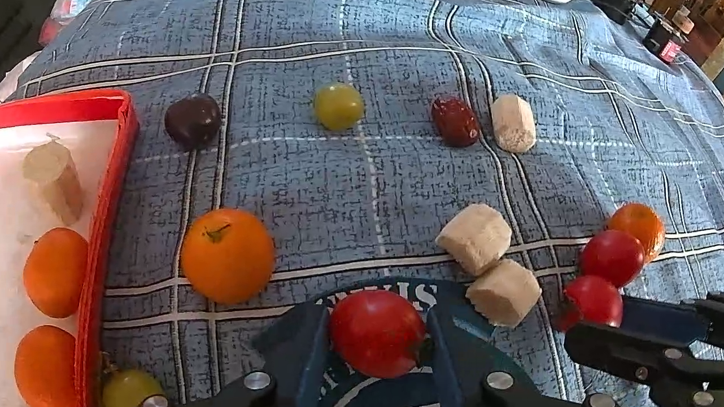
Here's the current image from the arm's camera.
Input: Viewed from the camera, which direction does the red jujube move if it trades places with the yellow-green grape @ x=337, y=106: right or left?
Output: Left
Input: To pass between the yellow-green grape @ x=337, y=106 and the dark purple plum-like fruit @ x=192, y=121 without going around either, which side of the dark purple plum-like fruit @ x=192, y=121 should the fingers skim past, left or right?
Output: Right
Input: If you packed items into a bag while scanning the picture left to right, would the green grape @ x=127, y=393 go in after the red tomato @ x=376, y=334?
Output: No
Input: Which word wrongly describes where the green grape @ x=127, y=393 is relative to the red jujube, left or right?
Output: Right
